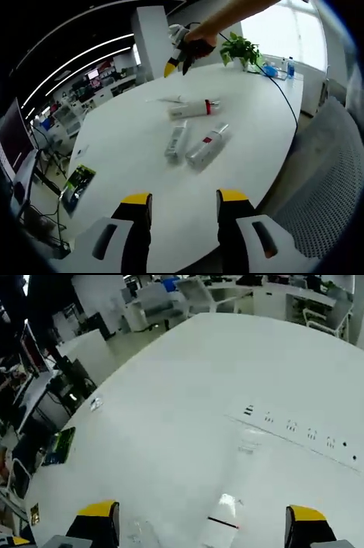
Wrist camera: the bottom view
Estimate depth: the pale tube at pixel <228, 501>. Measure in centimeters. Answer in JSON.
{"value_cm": 19.6}
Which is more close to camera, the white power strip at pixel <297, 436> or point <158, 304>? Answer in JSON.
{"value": "white power strip at pixel <297, 436>"}
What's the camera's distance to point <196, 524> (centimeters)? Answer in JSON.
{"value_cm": 18.6}
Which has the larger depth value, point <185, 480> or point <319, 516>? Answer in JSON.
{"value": "point <185, 480>"}
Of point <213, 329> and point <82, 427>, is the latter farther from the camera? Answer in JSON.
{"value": false}
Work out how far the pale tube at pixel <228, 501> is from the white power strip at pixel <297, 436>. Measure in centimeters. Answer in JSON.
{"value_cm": 15.9}
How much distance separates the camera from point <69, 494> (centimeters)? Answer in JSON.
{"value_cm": 27.0}
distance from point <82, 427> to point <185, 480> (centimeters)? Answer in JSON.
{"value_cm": 33.4}
